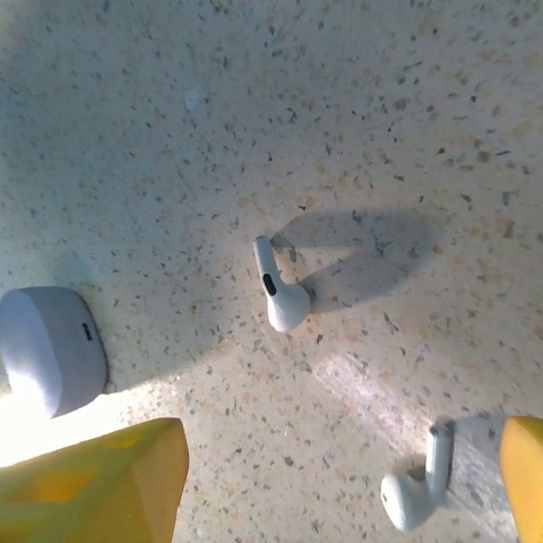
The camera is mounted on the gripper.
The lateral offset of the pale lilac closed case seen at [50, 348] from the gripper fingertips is 12 centimeters left.
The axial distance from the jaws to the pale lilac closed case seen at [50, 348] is 8 centimeters.
